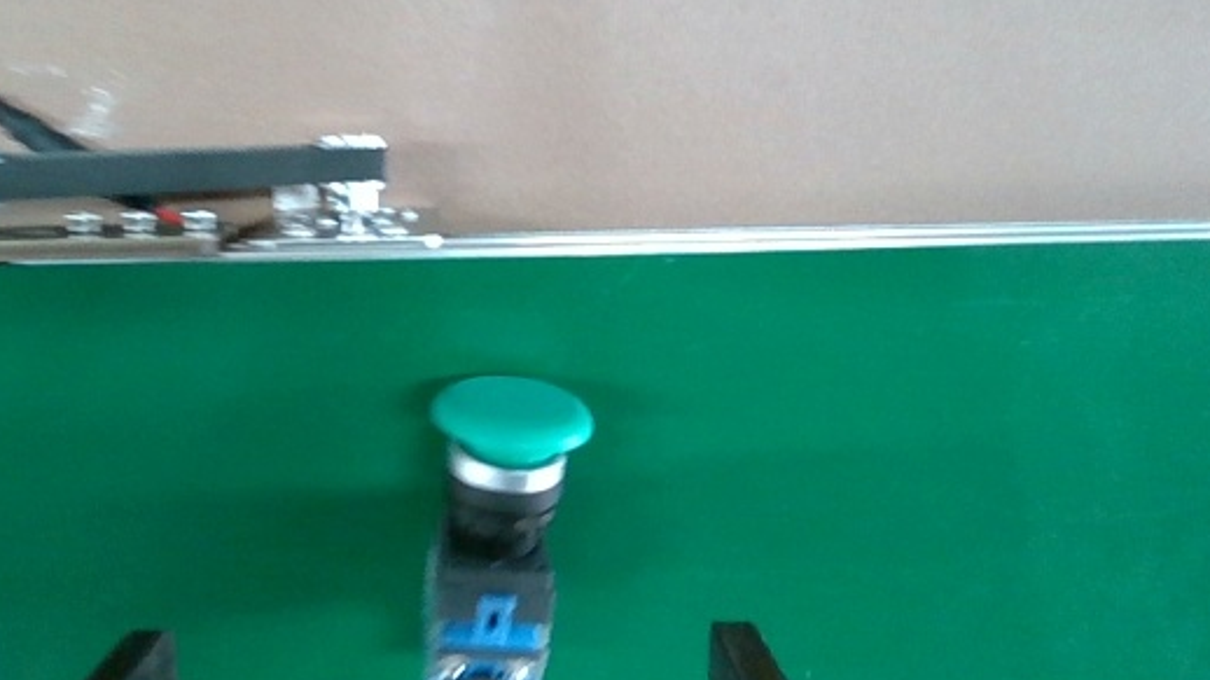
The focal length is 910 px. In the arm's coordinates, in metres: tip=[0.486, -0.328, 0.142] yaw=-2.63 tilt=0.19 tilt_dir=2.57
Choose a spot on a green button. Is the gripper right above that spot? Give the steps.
Green button: at (510, 421)
Where the gripper would land: (437, 463)
Error right in the picture ≈ 0.019 m
Error up in the picture ≈ 0.017 m
Picture right, in the arm's axes = (cos(yaw), sin(yaw)) = (cos(-2.63), sin(-2.63)) = (-0.872, -0.490)
Picture up, in the arm's axes = (-sin(yaw), cos(yaw)) = (0.490, -0.872)
Move = error right * picture right + error up * picture up = 0.019 * (-0.872, -0.490) + 0.017 * (0.490, -0.872) = (-0.008, -0.024) m
Goal = tip + move = (0.486, -0.328) + (-0.008, -0.024) = (0.478, -0.352) m
Length of the move = sqrt((-0.008)^2 + (-0.024)^2) = 0.025 m
Lined up (within 0.02 m)? 0.025 >= 0.02, so no
